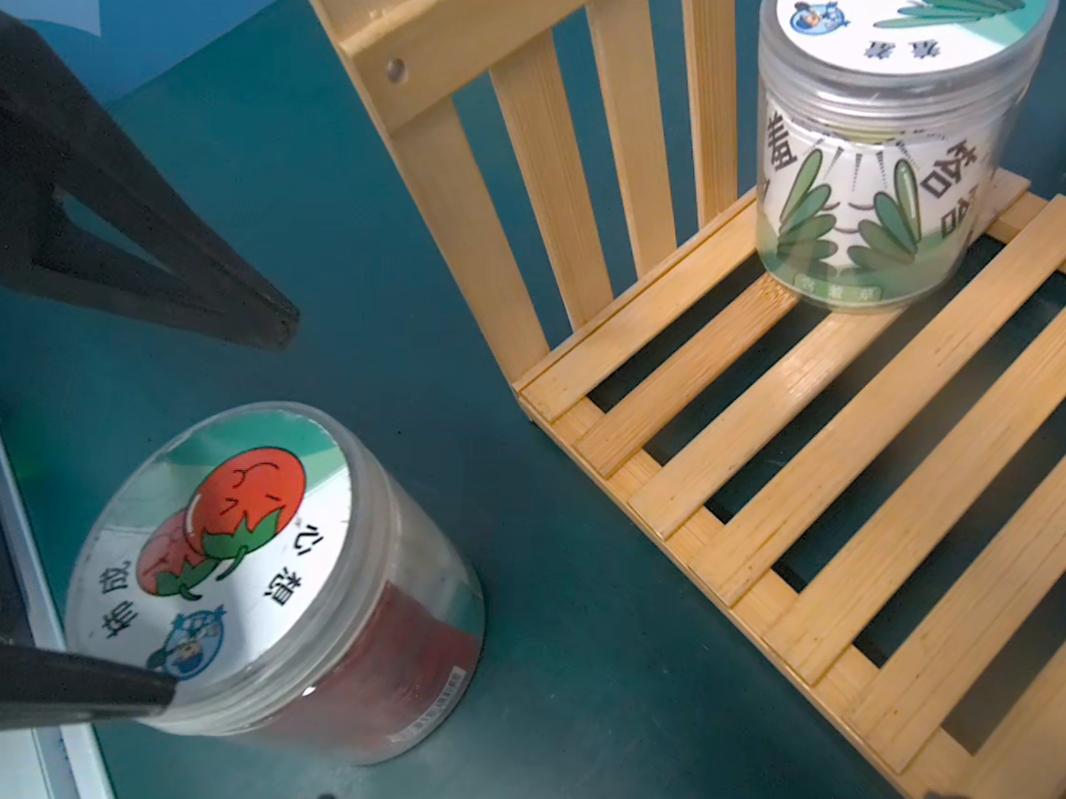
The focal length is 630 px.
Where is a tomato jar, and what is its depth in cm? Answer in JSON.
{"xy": [267, 575], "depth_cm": 14.8}
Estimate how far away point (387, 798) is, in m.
0.21
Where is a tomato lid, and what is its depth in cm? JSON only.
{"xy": [204, 571], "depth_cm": 15.1}
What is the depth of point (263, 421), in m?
0.17
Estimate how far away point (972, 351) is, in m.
0.23
